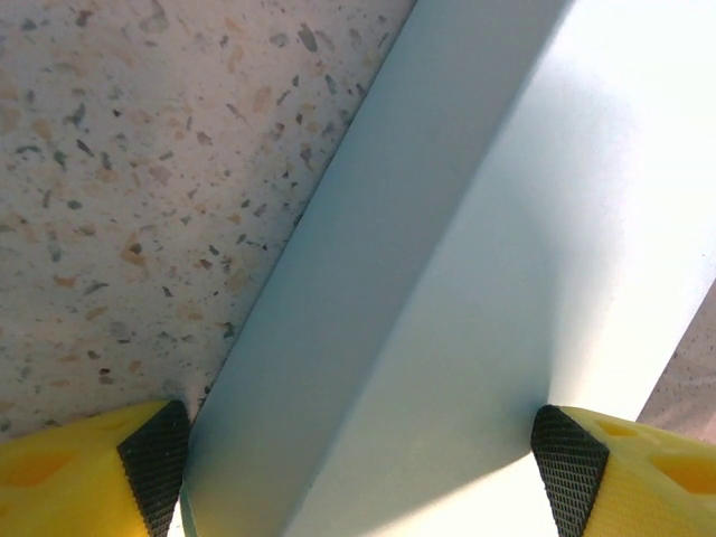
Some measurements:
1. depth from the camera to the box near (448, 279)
Close to 0.068 meters.
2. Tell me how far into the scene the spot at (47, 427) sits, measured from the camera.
Around 0.080 meters.
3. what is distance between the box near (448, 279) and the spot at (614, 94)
Just about 0.044 meters.
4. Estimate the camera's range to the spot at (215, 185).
Looks like 0.083 meters.
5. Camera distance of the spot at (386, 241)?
I'd say 0.072 meters.
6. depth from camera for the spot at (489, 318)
Approximately 0.075 meters.
